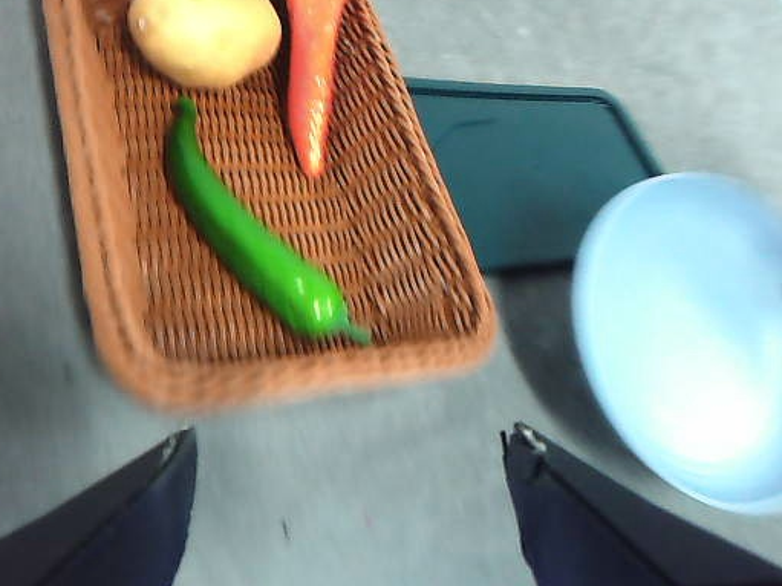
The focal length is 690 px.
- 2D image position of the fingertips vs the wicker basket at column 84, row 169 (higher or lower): lower
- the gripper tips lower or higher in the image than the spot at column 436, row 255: lower
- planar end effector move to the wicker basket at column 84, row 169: 0.12 meters to the left / 0.02 meters up
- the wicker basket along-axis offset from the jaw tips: 0.20 meters
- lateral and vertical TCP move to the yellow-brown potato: 0.08 meters to the left / 0.08 meters up
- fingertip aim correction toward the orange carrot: 0.02 meters to the left / 0.07 meters up
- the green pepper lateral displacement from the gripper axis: 0.05 meters to the left
